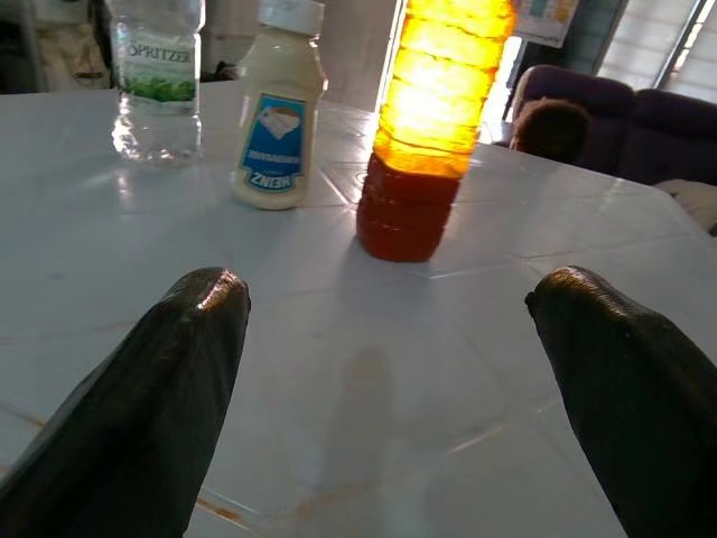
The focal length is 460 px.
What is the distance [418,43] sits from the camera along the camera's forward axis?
26.6cm

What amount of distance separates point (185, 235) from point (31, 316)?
107 millimetres

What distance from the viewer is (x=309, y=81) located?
327 mm

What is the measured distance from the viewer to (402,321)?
258 mm

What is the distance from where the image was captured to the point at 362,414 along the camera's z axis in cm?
19.3

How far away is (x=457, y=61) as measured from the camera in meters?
0.266

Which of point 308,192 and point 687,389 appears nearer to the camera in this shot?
point 687,389

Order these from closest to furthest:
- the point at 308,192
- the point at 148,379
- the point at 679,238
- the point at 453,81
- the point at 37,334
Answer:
1. the point at 148,379
2. the point at 37,334
3. the point at 453,81
4. the point at 308,192
5. the point at 679,238

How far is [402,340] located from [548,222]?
0.967 ft

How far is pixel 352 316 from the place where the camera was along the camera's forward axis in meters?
0.253

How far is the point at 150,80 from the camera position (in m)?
0.356

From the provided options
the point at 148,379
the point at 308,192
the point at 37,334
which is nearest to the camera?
the point at 148,379

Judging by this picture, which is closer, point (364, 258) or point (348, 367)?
point (348, 367)

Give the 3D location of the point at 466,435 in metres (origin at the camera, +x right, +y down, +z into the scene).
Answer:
(0.046, 0.073, 0.194)

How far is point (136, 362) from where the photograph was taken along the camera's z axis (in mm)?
64

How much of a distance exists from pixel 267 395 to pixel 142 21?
0.301m

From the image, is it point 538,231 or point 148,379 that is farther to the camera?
point 538,231

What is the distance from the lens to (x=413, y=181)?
302 millimetres

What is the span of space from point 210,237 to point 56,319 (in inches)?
4.40

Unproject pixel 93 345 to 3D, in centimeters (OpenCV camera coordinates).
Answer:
(-11.3, 3.5, 19.3)

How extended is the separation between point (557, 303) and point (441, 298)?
0.197 m

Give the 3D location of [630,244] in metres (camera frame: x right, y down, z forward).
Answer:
(0.277, -0.020, 0.460)

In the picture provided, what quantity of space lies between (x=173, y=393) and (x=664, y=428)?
7.0 centimetres
